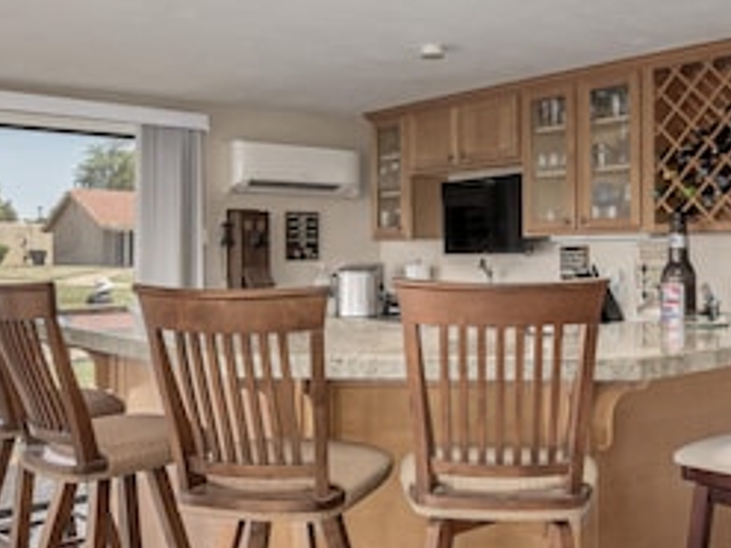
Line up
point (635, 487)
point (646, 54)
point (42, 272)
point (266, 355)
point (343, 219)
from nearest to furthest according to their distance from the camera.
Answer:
point (266, 355) < point (635, 487) < point (646, 54) < point (42, 272) < point (343, 219)

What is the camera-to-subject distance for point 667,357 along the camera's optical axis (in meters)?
2.34

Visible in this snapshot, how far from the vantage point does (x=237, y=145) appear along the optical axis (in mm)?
5216

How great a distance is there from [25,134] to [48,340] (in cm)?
272

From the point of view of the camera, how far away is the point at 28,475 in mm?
2720

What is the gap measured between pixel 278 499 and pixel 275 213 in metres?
3.71

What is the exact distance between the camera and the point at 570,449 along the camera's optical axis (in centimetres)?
194

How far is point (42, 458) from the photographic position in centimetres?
252

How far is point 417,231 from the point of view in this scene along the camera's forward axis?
218 inches

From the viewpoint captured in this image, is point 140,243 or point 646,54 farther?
point 140,243

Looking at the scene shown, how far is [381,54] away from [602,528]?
2.29m

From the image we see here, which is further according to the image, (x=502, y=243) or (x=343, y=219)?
(x=343, y=219)

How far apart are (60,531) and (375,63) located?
99.9 inches

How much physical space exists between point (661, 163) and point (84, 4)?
247 cm

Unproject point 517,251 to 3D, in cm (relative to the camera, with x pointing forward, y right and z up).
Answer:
(495, 84, 12)

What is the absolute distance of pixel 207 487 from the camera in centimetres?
207

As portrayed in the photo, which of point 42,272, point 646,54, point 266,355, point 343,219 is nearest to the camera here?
point 266,355

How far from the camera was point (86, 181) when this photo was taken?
4.96 meters

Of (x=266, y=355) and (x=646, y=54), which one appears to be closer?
(x=266, y=355)

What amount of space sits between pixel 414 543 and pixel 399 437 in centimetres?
31

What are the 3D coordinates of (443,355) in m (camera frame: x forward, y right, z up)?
(1.89, 0.17, -0.17)

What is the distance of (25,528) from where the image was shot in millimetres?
2892

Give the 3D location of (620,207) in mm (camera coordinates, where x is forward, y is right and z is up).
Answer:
(4218, 1211, 314)
